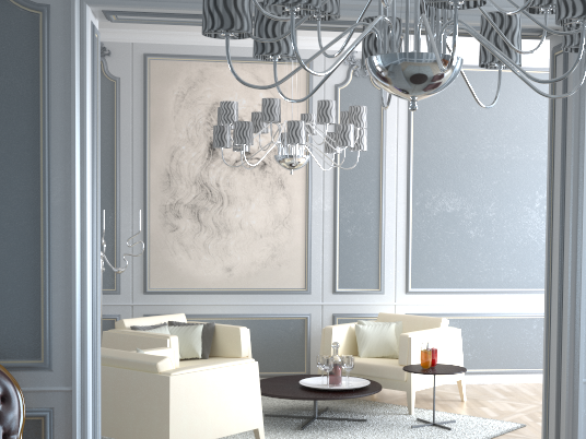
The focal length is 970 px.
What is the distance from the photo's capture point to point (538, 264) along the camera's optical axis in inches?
308

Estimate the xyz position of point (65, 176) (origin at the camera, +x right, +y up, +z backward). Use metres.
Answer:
(-0.90, 0.17, -3.94)

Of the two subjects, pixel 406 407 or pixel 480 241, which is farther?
pixel 480 241

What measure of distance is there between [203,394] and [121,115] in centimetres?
308

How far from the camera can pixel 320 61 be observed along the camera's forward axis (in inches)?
302

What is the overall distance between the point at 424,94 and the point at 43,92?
2.08 metres

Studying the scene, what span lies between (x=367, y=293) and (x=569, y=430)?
366 centimetres

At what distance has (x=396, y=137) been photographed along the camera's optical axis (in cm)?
772

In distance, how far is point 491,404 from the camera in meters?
6.93

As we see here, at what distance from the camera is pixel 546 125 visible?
7805 mm

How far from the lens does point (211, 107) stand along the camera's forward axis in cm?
761

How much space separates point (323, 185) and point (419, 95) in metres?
5.38

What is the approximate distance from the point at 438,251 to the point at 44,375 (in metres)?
4.40

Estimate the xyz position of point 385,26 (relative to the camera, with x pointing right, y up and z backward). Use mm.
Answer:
(218, 453, -2289)

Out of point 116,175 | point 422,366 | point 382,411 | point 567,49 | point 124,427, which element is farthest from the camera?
point 116,175

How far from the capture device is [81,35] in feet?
13.0

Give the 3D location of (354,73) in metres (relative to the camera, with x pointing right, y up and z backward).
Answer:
(0.49, 1.15, -7.69)

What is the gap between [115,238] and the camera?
7.55 m

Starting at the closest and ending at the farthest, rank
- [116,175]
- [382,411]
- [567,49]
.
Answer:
1. [567,49]
2. [382,411]
3. [116,175]

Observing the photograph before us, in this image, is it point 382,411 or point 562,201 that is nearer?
point 562,201

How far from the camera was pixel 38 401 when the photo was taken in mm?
3936

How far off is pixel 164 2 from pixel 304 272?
3958 mm

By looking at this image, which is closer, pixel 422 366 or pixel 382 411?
pixel 422 366
